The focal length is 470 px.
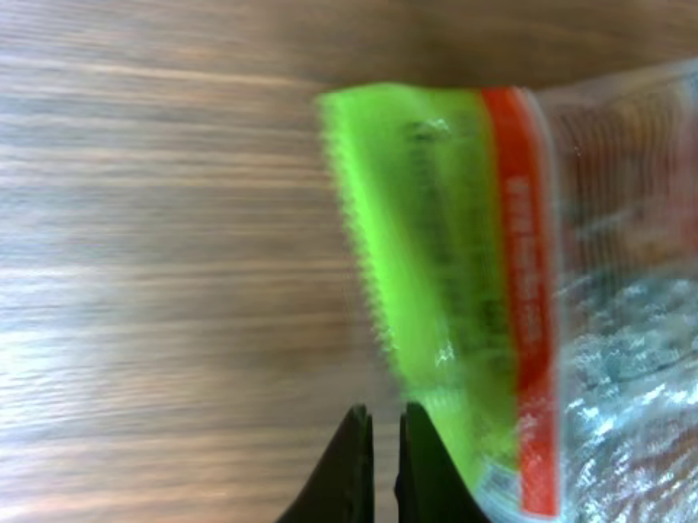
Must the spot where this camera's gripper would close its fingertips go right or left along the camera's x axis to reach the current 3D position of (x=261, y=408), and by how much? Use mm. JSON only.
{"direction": "left", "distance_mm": 27}

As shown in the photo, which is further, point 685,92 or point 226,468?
point 226,468

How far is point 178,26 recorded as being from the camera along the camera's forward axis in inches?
3.06

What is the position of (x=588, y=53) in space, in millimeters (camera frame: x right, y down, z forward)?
(49, -42, 92)

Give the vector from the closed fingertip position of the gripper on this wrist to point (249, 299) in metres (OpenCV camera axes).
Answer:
(-0.027, -0.026, 0.003)

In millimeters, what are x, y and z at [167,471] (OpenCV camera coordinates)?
(-41, 47, 109)

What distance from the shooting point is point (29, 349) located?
0.093 m

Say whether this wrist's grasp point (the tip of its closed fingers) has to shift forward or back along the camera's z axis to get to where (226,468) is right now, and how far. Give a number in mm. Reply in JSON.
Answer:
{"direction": "forward", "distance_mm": 18}

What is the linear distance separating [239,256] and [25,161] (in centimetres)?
3.7

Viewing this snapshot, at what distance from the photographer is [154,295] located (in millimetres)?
94

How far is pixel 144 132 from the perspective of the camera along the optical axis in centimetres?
8.3

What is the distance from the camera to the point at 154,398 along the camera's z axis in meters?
0.102

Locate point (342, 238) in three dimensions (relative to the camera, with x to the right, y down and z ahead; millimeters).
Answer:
(-1, -5, 96)

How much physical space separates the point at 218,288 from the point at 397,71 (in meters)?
0.054

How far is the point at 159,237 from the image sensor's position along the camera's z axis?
90 millimetres

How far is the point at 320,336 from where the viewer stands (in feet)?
0.341

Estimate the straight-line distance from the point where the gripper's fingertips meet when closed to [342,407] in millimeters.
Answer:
20

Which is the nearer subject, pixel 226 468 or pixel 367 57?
pixel 367 57

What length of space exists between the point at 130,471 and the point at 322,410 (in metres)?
0.044

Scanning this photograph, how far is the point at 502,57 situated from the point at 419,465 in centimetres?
7.5

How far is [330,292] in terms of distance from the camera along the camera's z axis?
0.100 m

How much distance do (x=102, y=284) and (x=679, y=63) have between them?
125 mm

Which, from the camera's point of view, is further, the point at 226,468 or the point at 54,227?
the point at 226,468

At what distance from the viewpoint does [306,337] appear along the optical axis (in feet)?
0.339

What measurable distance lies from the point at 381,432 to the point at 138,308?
2.50 inches
